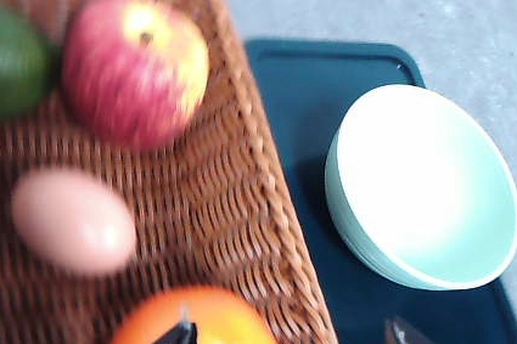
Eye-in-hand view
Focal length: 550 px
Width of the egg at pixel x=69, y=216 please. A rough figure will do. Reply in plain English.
59 millimetres wide.
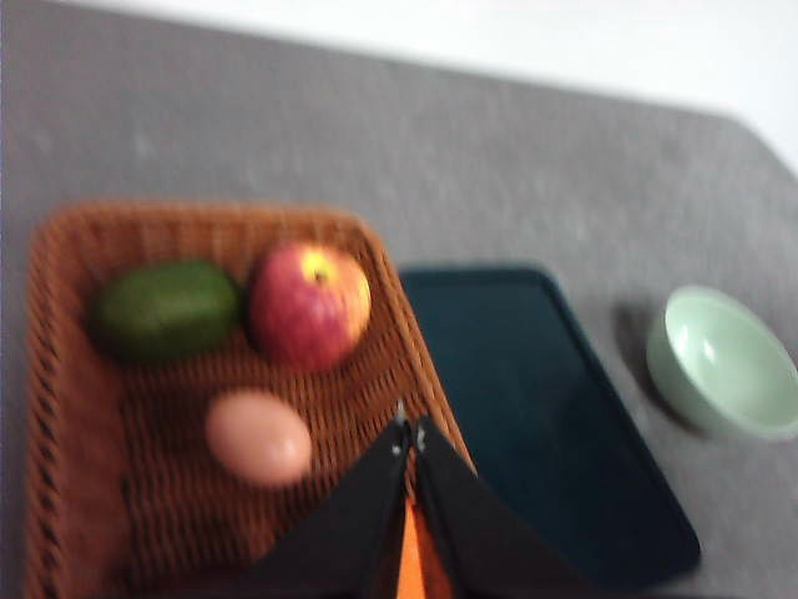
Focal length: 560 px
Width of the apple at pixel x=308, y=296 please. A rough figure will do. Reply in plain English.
68 millimetres wide.
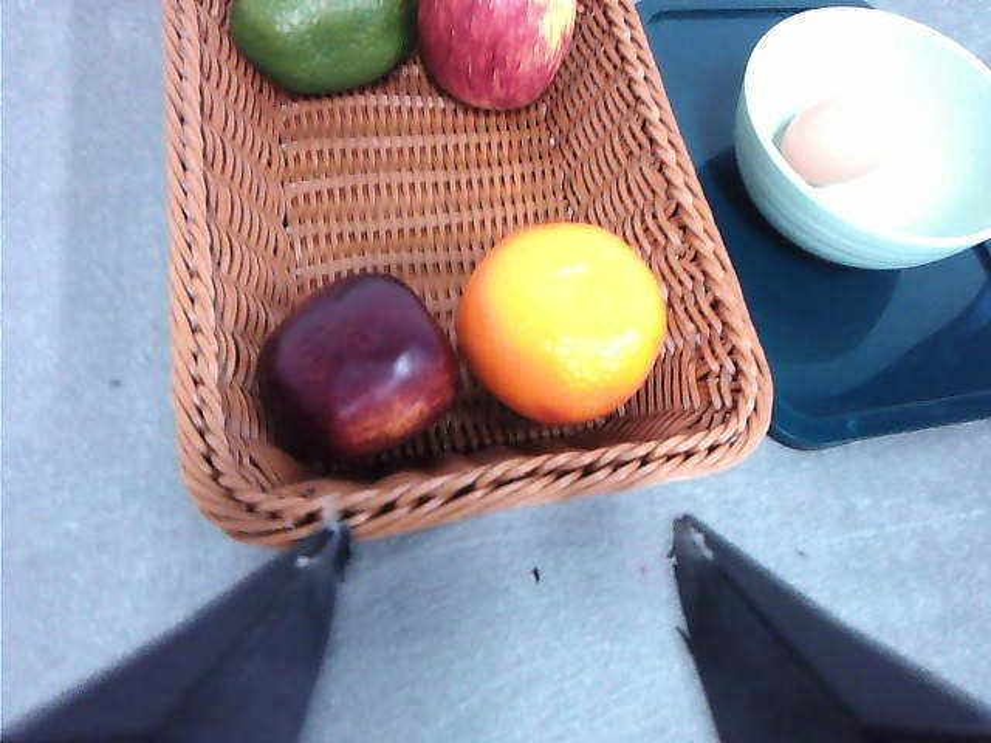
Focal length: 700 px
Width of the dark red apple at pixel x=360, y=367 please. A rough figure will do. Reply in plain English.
63 millimetres wide.
